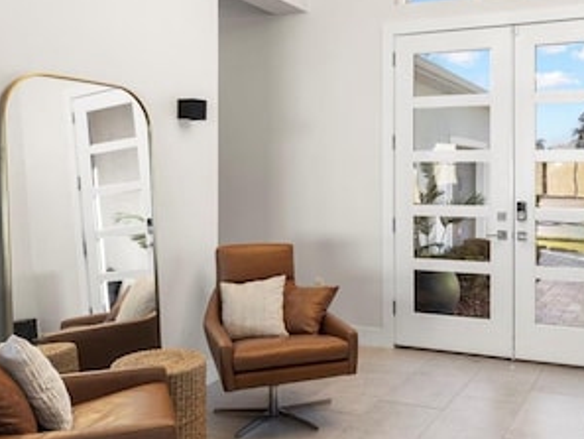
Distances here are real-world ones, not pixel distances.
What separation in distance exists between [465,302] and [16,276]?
120 inches

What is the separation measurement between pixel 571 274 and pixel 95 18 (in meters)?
3.41

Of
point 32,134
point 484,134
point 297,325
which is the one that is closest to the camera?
point 32,134

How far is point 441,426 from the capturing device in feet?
11.3

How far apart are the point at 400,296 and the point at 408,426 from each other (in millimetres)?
1617

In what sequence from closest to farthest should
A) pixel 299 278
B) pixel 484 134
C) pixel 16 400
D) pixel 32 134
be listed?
pixel 16 400
pixel 32 134
pixel 484 134
pixel 299 278

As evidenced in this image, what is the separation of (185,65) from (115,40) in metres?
0.57

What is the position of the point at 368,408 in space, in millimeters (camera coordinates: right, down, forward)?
(468, 1107, 3783)

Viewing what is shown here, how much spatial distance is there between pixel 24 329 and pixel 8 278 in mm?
256

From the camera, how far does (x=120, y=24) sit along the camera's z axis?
3.63m

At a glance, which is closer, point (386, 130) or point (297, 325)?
point (297, 325)

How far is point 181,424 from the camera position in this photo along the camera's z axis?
123 inches

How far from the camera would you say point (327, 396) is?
402 centimetres

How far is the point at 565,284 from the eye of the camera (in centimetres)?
431

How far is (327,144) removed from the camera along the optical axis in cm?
520

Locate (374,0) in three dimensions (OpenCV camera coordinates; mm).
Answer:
(665, -1737, 4932)

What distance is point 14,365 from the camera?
235 cm

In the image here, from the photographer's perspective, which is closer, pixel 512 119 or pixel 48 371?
pixel 48 371

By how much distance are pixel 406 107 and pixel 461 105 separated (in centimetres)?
44

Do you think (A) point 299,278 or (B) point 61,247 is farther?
(A) point 299,278

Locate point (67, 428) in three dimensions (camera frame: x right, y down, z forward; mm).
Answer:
(-749, 711, 2379)

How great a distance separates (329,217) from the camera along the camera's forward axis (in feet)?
17.1

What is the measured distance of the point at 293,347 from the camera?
3.50m
